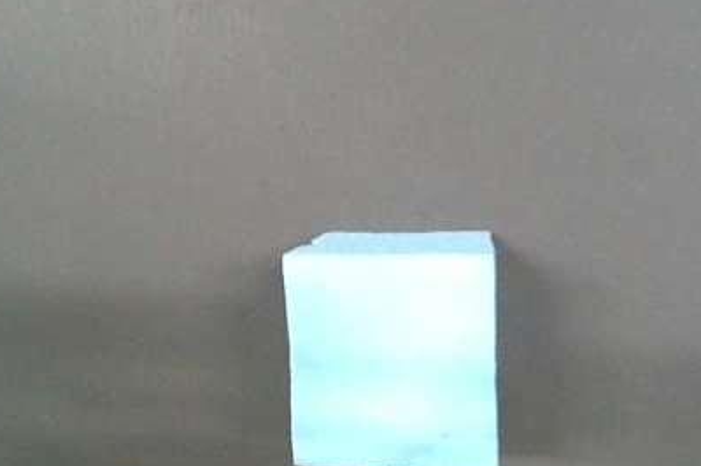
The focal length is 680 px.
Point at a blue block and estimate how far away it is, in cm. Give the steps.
Position in the image: (389, 312)
Endpoints: (291, 355), (494, 352)
Apparent size = √((494 − 291)² + (355 − 352)²) = 203 px
Real size ≈ 5.6 cm
Depth = focal length × real size ÷ apparent size = 680 × 5.6 ÷ 203 = 18.8 cm
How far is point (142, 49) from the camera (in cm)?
23.8
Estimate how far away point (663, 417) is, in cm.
23.6
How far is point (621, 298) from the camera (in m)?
0.232
